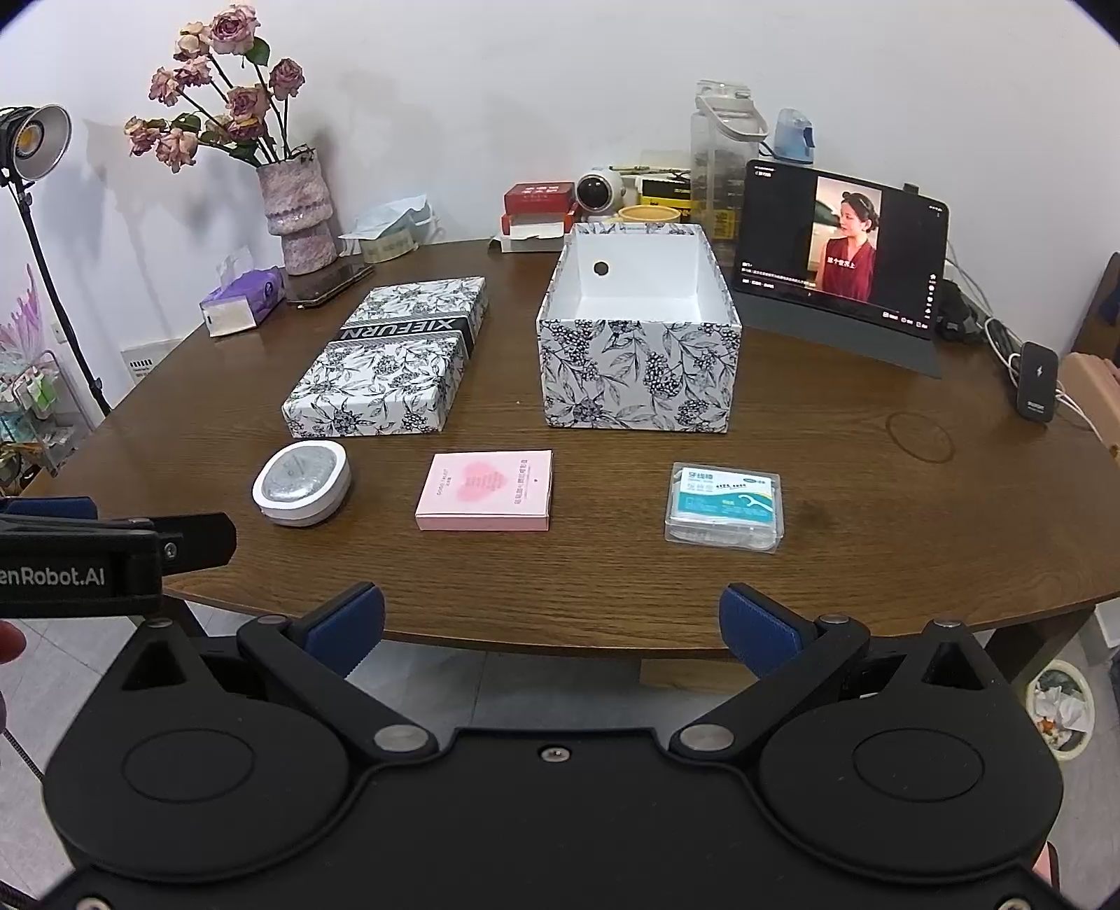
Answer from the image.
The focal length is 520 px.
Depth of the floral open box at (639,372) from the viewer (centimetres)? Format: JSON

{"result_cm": 39.1}

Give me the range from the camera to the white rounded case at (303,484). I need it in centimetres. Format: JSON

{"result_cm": 36.6}

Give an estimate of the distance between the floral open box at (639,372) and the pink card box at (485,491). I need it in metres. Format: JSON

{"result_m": 0.146}

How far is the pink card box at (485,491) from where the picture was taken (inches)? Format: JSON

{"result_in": 14.4}

